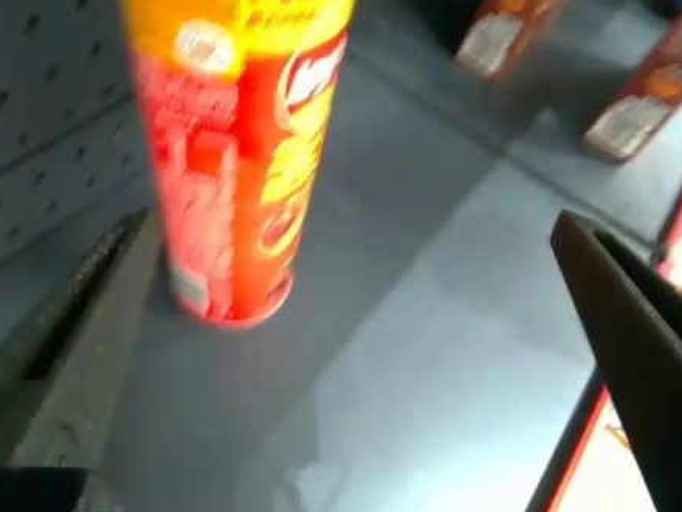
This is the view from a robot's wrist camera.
What's the range from the camera to pixel (92, 337)?
=> Its depth is about 3.4 inches.
what depth is pixel (316, 41) at
=> Its depth is about 5.5 inches.
Pick the nearer of pixel (537, 92) and pixel (68, 399).
=> Pixel (68, 399) is closer to the camera.
